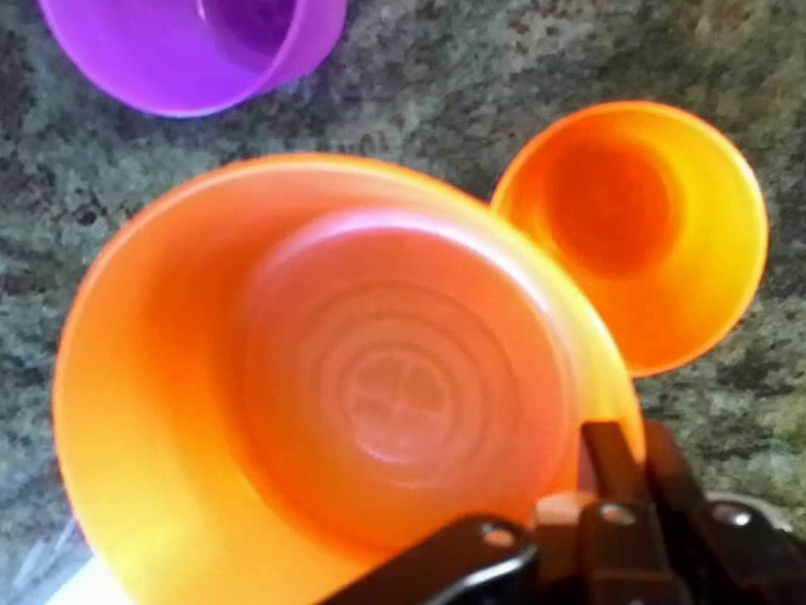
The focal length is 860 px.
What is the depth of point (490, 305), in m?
0.186
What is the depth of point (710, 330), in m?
0.246
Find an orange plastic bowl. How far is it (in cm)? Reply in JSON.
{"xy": [341, 365], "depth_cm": 20.1}
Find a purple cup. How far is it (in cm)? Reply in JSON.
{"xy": [190, 36], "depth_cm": 29.7}
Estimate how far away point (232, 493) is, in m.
0.203
